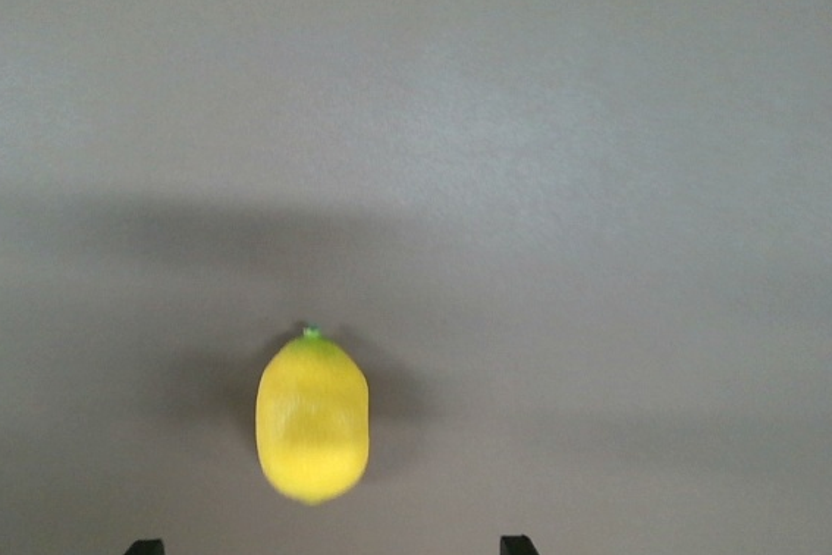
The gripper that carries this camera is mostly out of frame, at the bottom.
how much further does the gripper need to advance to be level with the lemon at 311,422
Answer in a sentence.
The axial distance from the jaws to the lemon at 311,422 is 0.108 m.

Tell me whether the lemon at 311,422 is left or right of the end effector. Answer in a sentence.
To line up with the lemon at 311,422, the gripper must shift left.

